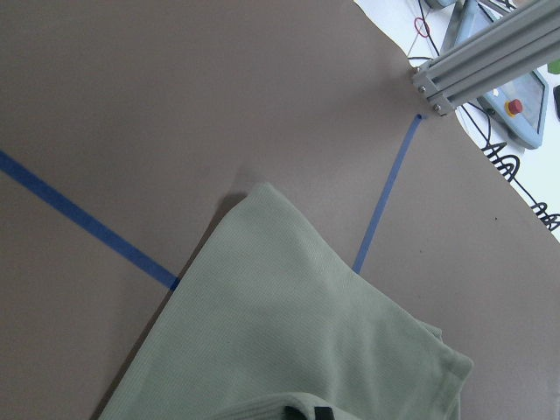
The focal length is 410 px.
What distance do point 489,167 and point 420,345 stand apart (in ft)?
1.000

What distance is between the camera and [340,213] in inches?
16.06

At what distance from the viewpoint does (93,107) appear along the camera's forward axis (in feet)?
0.978

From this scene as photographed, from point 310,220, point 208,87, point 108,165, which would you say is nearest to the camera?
point 108,165

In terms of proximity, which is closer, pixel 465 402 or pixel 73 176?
pixel 73 176

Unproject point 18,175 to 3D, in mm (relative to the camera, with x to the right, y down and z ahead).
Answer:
(-169, -24, 262)

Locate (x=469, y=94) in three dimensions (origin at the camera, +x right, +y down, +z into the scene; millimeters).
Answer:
(230, -143, 496)

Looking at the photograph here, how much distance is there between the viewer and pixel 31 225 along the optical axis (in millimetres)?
260

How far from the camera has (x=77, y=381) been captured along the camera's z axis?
0.253 metres

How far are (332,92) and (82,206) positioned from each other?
281mm

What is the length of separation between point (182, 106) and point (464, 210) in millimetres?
382

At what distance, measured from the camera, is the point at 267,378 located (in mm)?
321

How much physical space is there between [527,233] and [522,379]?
0.693ft

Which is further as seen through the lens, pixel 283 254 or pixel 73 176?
pixel 283 254

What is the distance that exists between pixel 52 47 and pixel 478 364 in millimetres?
522

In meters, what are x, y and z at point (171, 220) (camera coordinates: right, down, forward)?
(-0.083, 0.006, 0.311)

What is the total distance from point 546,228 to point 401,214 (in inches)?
13.34

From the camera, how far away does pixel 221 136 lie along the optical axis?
35.2 cm

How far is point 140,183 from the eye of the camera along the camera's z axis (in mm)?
304

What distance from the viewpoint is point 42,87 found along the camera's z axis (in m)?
0.282

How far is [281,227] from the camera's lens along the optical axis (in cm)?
36.3

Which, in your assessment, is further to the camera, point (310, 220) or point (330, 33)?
point (330, 33)

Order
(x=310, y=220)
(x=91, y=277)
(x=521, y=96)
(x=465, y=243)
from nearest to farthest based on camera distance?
(x=91, y=277), (x=310, y=220), (x=465, y=243), (x=521, y=96)
